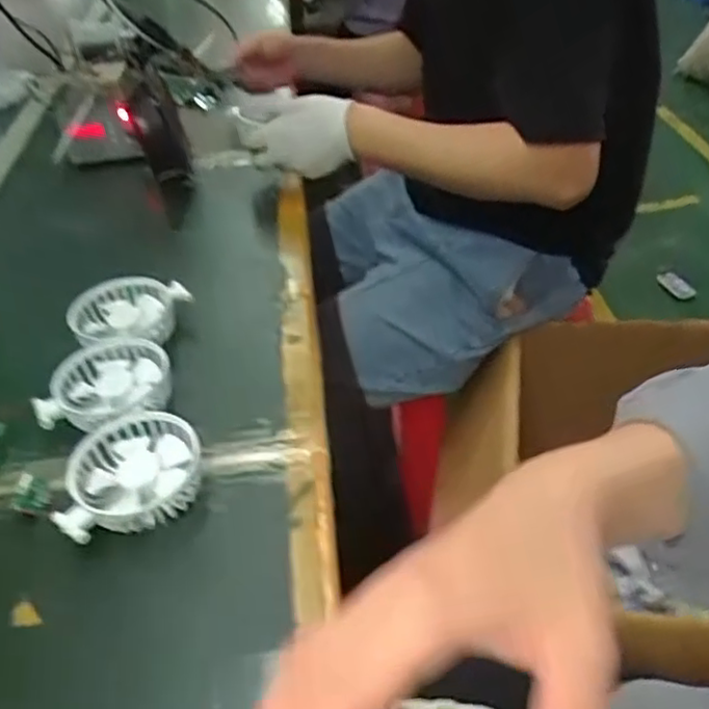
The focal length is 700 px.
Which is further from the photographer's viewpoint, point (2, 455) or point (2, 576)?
point (2, 455)

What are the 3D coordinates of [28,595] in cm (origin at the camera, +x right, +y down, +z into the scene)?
(-21.0, 15.5, 44.7)

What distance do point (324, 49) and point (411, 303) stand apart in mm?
387

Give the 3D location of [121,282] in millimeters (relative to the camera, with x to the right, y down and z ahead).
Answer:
(-217, -67, 645)

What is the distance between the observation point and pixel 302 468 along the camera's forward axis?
0.505 meters

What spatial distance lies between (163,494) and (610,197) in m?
0.679

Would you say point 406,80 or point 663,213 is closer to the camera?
point 406,80

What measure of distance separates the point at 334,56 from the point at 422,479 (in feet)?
2.210

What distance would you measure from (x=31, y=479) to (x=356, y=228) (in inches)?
24.84

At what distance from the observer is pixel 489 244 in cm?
87.6

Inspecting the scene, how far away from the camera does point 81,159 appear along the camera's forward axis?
904 millimetres

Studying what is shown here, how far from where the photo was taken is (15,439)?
0.533 meters

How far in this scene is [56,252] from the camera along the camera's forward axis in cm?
72.6

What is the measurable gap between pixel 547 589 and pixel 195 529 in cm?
29.4

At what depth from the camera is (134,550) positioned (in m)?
0.466

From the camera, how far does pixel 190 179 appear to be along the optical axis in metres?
0.869

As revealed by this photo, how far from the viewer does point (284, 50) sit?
92.8 cm

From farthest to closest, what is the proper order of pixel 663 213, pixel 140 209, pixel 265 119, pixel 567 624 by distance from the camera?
pixel 663 213 → pixel 140 209 → pixel 265 119 → pixel 567 624

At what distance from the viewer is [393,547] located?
3.893 feet

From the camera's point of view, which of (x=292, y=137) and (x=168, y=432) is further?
(x=292, y=137)

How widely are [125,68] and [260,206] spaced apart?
24.1cm

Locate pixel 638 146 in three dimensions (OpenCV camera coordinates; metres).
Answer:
(0.360, -0.264, 0.882)

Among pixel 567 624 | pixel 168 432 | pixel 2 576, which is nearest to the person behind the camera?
pixel 567 624
